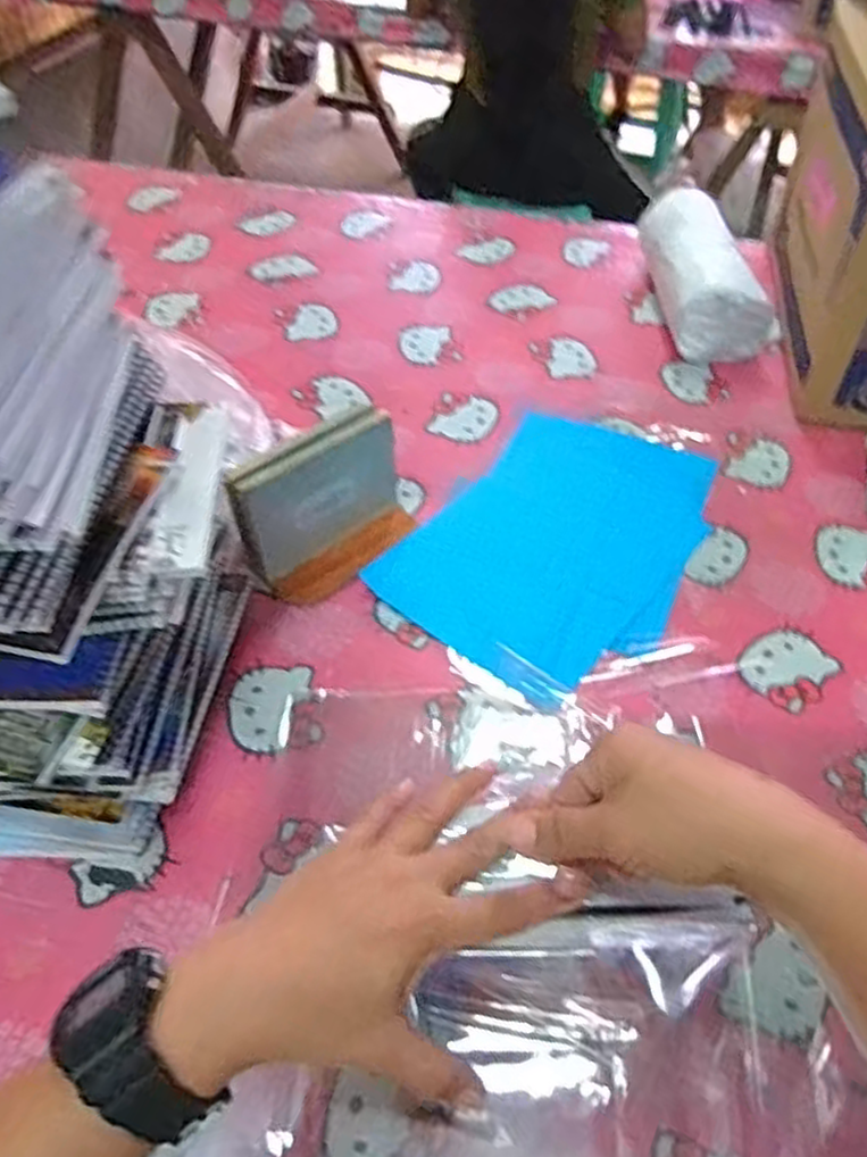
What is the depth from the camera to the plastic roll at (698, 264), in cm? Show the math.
Edges: (663, 192), (747, 360)
Physical span parallel to the image plane ≈ 23.4 cm
Span in pixels = sqrt((747 - 663)^2 + (360 - 192)^2) = 188 px
Focal length ≈ 810 px
Distance from the camera = focal length * physical span / span in pixels = 810 * 23.4 / 188 = 100.8 cm
